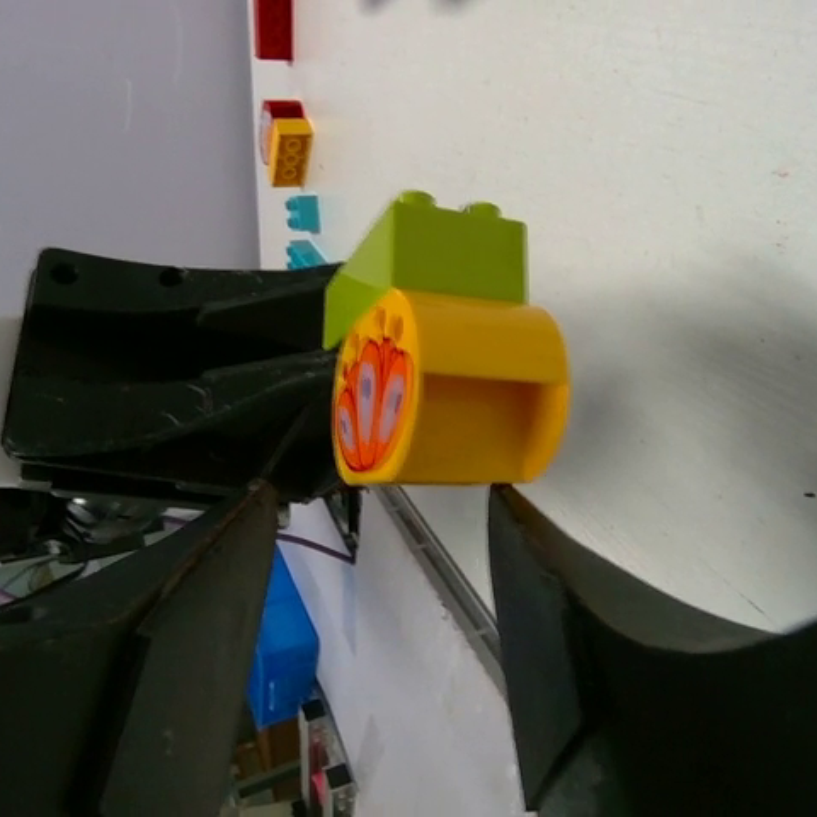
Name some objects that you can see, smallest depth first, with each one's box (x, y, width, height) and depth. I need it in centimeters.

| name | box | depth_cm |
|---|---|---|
| red toy block | [257, 100, 48, 65] | 60.6 |
| teal toy block | [286, 194, 34, 41] | 62.2 |
| blue plastic bin | [247, 550, 71, 178] | 98.1 |

